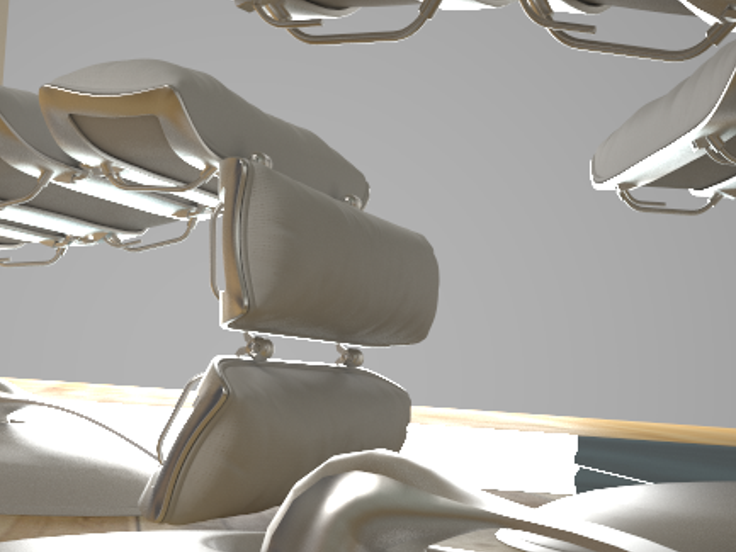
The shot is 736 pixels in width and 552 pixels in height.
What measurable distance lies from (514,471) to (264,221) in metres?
1.37

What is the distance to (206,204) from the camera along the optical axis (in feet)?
5.14

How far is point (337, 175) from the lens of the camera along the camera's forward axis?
1.59 m

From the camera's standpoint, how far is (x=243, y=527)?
1.30 metres

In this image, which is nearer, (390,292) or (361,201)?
(390,292)

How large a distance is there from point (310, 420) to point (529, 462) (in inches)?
59.1

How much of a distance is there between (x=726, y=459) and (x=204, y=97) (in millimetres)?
2571

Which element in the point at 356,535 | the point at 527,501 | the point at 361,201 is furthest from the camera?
the point at 527,501

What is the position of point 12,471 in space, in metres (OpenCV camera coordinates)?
(-0.31, 0.17, 1.31)

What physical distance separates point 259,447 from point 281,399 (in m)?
0.07

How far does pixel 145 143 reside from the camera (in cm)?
124

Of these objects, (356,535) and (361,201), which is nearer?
(356,535)

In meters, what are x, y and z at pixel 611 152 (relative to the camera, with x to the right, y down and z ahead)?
(0.25, -0.13, 1.57)

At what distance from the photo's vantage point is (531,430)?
15.3ft

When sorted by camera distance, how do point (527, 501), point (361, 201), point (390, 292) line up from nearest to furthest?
point (390, 292)
point (361, 201)
point (527, 501)

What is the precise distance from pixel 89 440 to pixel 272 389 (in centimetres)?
30

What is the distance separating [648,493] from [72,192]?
60 centimetres

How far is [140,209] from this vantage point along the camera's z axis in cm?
158

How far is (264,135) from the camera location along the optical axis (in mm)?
1369

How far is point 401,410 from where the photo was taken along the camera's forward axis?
1.60m

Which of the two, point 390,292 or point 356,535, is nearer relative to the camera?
point 356,535

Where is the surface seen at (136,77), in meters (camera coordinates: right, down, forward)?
(-0.18, -0.16, 1.19)

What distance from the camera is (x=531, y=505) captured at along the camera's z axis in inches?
70.3
